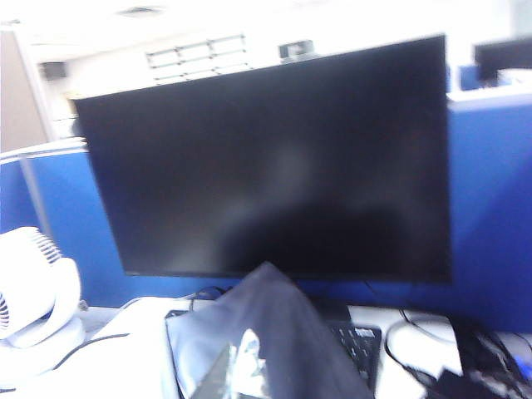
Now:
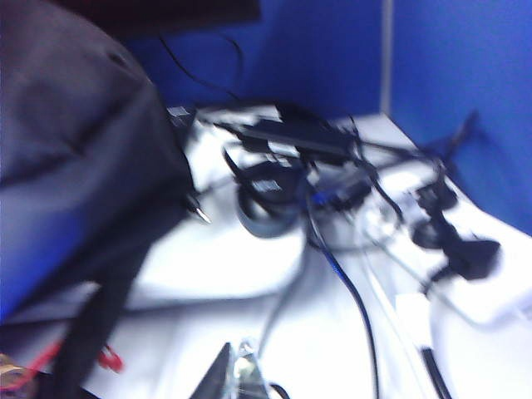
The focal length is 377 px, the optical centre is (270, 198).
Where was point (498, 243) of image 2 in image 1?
out of view
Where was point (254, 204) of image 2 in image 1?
out of view
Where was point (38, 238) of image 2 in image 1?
out of view
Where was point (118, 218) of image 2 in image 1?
out of view
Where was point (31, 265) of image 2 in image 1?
out of view
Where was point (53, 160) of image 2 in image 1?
out of view
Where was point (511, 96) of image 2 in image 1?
out of view
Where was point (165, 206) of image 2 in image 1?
out of view
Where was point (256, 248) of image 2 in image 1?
out of view
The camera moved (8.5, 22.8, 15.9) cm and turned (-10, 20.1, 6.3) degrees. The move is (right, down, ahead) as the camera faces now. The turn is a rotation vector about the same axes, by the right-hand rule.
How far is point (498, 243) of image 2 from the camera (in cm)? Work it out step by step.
Same point in image 1: out of view, so can't triangulate
Depth ~ 31.2 cm
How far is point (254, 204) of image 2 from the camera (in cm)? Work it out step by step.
Same point in image 1: out of view, so can't triangulate
Depth ~ 30.3 cm
